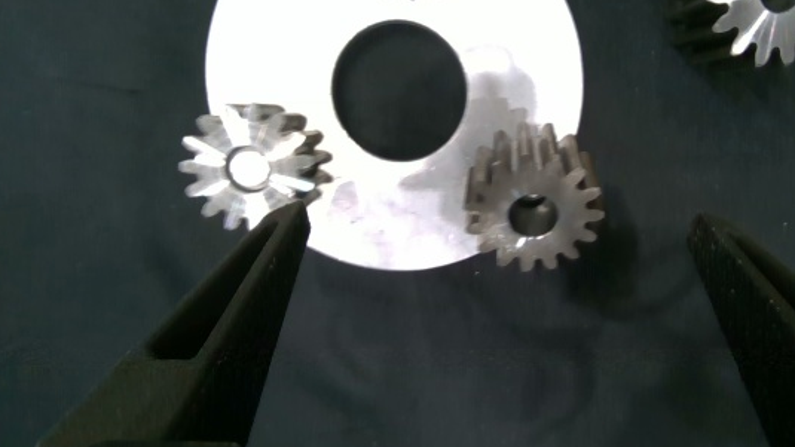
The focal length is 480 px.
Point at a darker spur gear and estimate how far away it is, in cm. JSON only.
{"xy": [535, 205], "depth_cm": 15.7}
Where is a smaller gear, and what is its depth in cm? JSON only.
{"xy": [779, 6], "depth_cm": 15.9}
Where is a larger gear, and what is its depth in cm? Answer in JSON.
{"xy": [248, 167], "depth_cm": 15.3}
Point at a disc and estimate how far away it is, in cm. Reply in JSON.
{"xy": [281, 60], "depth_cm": 17.2}
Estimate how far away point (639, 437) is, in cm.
23.5
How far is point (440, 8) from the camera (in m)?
0.175
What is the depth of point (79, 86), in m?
0.178
